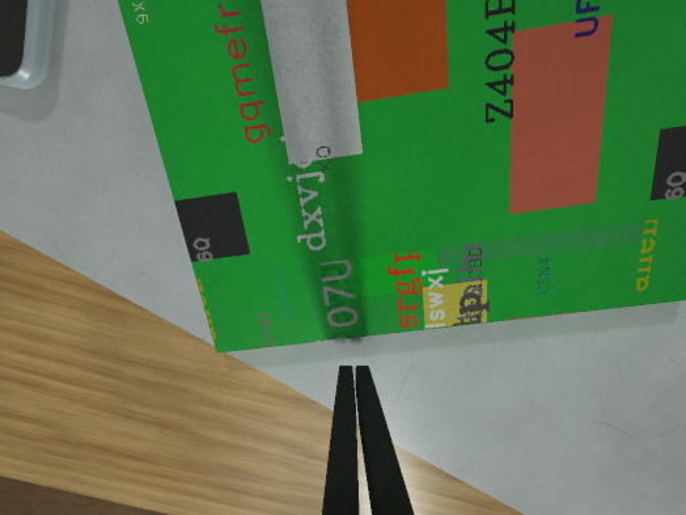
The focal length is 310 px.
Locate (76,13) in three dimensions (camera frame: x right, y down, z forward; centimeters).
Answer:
(-8.1, -7.4, 8.4)

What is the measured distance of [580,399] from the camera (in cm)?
13.6

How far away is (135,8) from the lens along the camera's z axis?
0.248ft

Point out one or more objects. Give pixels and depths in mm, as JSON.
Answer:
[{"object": "book", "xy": [445, 122], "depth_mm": 88}]

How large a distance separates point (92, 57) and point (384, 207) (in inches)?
4.03

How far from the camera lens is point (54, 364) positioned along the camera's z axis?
12.4 centimetres

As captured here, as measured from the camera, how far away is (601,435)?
142 millimetres

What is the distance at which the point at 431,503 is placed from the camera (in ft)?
0.508

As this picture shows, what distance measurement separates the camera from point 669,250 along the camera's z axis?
0.341ft

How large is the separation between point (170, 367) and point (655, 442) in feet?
0.682

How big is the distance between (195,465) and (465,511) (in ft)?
0.424

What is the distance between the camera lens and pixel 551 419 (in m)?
0.139

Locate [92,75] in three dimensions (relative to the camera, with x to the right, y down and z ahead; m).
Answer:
(-0.080, -0.058, 0.089)

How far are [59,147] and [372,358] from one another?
0.444 feet

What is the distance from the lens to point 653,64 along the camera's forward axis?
86mm
